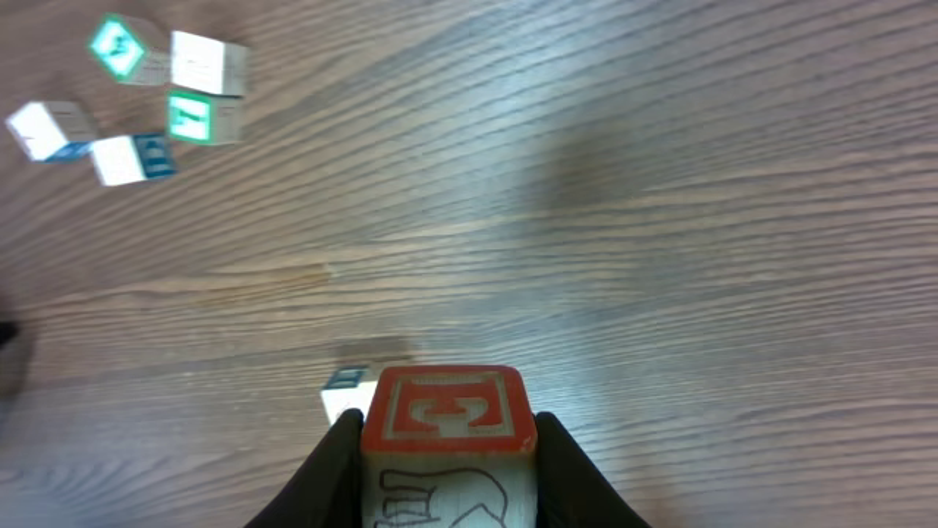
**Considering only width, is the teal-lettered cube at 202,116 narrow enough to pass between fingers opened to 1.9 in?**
yep

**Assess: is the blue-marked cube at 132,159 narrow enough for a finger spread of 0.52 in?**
nope

